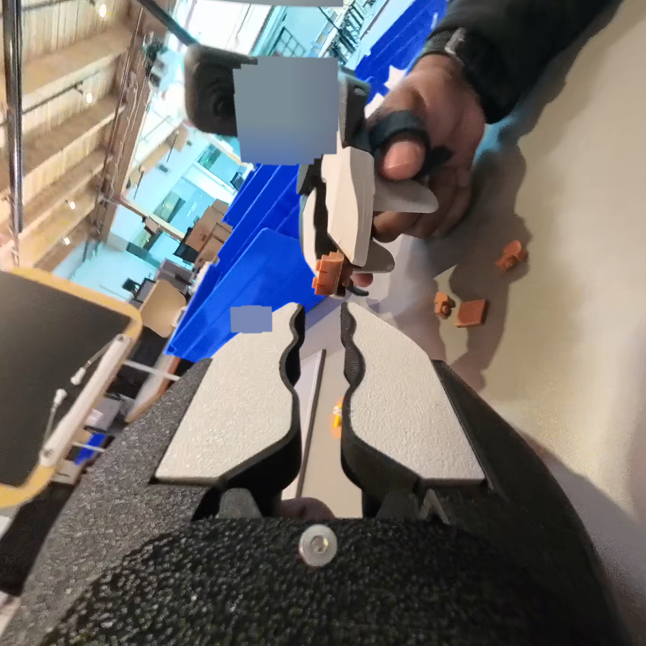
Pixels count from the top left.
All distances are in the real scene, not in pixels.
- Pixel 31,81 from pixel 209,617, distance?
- It comes to 552.4 cm.
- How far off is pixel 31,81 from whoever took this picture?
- I'd say 358.7 cm.
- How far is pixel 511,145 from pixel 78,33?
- They're about 605.1 cm apart.
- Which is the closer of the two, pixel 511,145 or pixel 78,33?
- Pixel 511,145 is closer.
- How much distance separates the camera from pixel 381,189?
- 15.5 cm from the camera.
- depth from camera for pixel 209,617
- About 4.0 cm from the camera.
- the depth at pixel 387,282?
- It's about 27.4 cm away.
